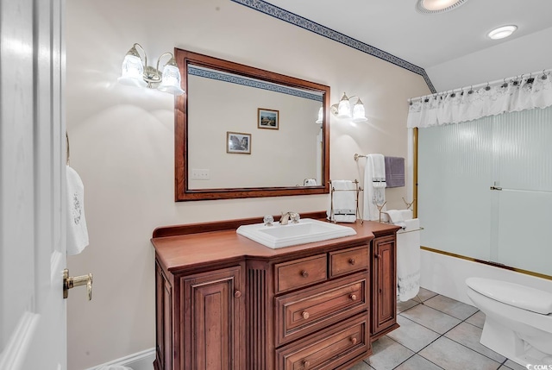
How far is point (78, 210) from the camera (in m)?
1.055
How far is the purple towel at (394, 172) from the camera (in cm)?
271.3
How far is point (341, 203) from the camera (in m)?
2.143
